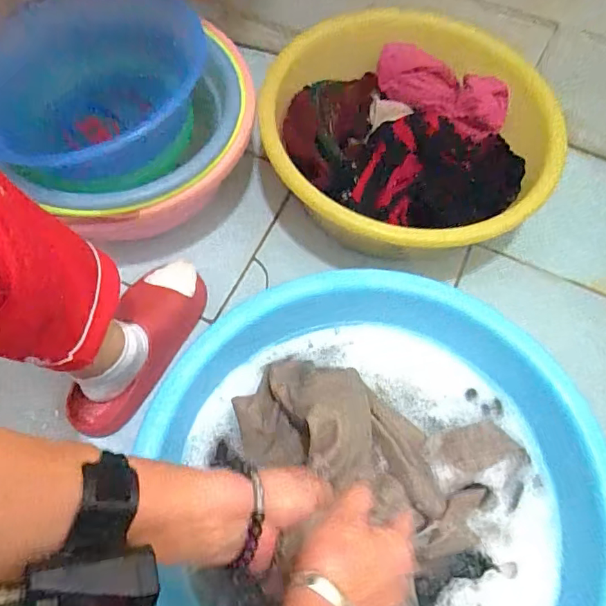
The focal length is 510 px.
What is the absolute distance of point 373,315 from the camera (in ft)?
1.877

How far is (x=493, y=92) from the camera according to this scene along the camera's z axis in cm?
79.8

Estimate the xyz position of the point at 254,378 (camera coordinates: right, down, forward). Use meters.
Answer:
(-0.053, 0.084, 0.562)

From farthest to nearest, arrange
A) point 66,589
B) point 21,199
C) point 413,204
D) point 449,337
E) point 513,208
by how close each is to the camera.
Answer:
point 413,204 → point 513,208 → point 449,337 → point 21,199 → point 66,589

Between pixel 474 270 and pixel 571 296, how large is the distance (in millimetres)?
153

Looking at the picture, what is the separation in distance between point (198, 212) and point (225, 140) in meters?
0.137

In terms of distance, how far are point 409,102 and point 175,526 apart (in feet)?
2.292

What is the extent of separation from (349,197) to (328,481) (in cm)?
41.0

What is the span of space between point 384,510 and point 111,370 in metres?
0.355

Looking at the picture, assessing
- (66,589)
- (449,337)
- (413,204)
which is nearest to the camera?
(66,589)

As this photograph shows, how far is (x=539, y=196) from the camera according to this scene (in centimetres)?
67.0

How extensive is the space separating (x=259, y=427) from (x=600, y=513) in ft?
1.099

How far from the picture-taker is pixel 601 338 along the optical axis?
749mm

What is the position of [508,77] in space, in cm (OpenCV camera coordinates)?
(32.7, -35.9, 80.6)

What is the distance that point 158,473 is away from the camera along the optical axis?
344mm

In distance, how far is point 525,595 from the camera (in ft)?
1.596

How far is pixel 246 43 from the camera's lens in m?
0.973

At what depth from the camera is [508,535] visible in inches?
19.85

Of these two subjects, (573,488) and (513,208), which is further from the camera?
(513,208)

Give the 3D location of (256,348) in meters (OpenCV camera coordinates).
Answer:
(-0.050, 0.049, 0.548)

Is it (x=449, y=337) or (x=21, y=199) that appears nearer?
(x=21, y=199)

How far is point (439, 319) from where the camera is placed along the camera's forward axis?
0.556 m

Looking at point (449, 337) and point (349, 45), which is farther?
point (349, 45)
